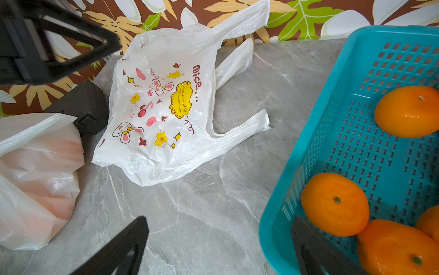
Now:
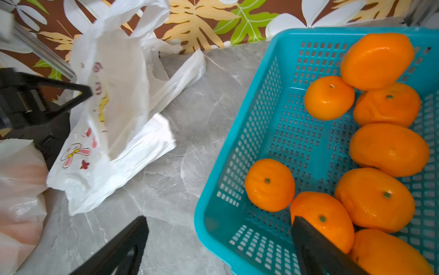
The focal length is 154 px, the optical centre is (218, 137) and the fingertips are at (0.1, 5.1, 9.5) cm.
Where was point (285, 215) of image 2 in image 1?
[354, 244]
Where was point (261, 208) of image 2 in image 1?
[324, 230]
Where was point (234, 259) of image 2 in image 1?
out of view
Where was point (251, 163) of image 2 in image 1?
[308, 175]
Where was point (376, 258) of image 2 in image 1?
out of view
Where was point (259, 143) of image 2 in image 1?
[318, 154]
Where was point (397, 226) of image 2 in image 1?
out of view
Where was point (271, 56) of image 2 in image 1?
[348, 56]
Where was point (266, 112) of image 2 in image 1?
[330, 120]
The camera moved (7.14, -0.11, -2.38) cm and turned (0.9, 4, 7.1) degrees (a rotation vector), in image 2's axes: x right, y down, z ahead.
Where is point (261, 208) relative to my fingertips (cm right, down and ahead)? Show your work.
Match in image 1: (324, 230)
Lens distortion: small
With the camera's turn undone = (324, 230) rotated by (-0.9, -4, -7.1) degrees = (320, 216)
Shift in x = 320 - 261 = 59 px
Pixels from centre = 320 - 218 = 102 px
Depth = (focal length × move right - pixels from centre × move ahead) / shift = (154 × 7.14 - 102 × (-2.38)) / 59 = (1099.56 - (-242.76)) / 59 = 1342.32 / 59 = 22.8 cm
Right of the camera ≈ 6.4 cm
Down from the camera ≈ 9.8 cm
From the fingertips = (right, down, depth) - fingertips = (6.4, 9.8, 22.8) - (0.1, 5.1, 9.5) = (6.3, 4.7, 13.3) cm
Is that point where the fingertips would close? no
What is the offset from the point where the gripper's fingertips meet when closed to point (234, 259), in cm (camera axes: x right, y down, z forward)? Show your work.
Match in image 1: out of view, so can't triangulate
Estimated depth ≈ 15.7 cm
Right of the camera ≈ 1.6 cm
Down from the camera ≈ 11.7 cm
From the fingertips = (right, down, depth) - fingertips = (1.6, 11.7, 15.7) - (0.1, 5.1, 9.5) = (1.5, 6.6, 6.2) cm
Is that point where the fingertips would close? no
